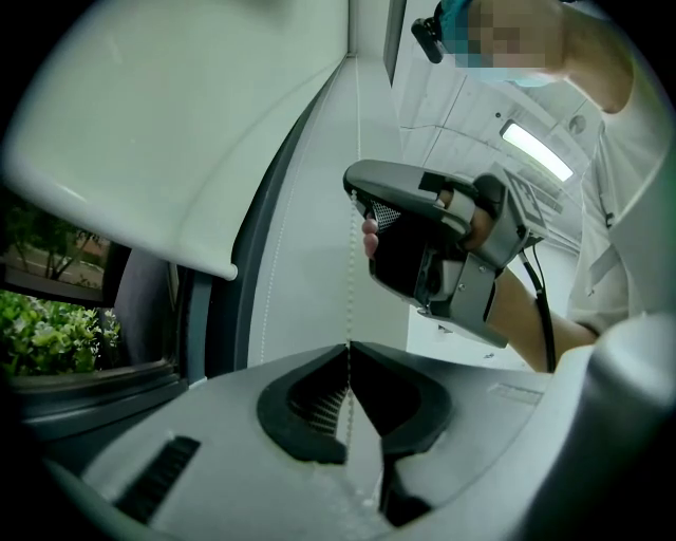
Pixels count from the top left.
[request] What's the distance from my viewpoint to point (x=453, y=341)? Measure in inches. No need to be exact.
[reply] 60 in.
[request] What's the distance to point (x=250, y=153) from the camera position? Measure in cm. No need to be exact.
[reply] 18 cm.
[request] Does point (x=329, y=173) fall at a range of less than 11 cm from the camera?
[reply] No.
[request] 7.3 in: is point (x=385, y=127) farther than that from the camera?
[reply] Yes.
